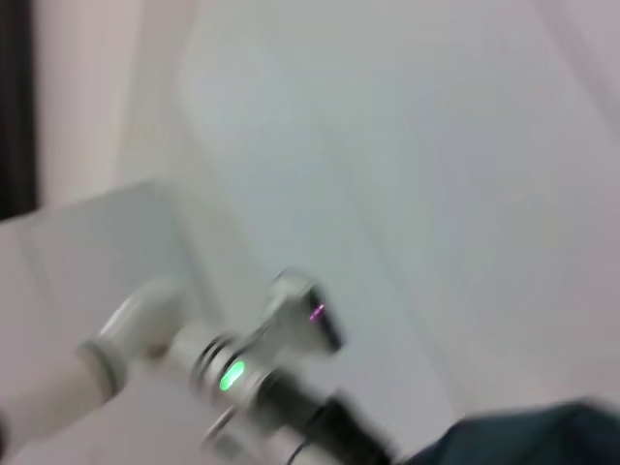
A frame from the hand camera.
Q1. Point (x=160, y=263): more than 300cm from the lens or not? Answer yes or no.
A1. no

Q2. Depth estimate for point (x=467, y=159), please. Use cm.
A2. 61.3cm

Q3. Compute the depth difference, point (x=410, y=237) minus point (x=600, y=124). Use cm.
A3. 24.4cm

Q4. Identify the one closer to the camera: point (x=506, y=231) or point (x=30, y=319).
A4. point (x=506, y=231)

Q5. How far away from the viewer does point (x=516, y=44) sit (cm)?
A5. 52.6cm

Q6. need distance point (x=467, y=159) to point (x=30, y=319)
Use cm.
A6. 124.0cm

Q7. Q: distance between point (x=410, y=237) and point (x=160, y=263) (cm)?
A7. 99.3cm

